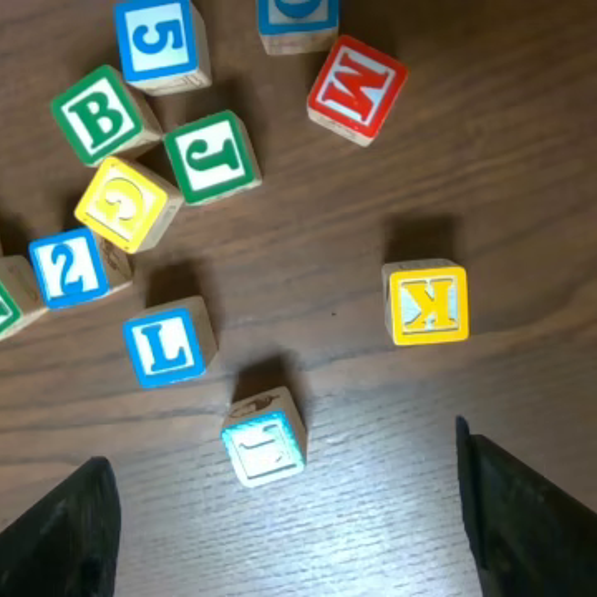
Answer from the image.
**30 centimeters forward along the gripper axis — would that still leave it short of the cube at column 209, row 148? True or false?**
false

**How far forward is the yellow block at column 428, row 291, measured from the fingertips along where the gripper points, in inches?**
4.9 inches

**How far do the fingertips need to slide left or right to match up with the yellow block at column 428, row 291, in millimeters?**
right by 61 millimeters

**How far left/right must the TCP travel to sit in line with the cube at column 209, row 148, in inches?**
left by 1.0 inches

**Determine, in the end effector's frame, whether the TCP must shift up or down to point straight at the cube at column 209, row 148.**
up

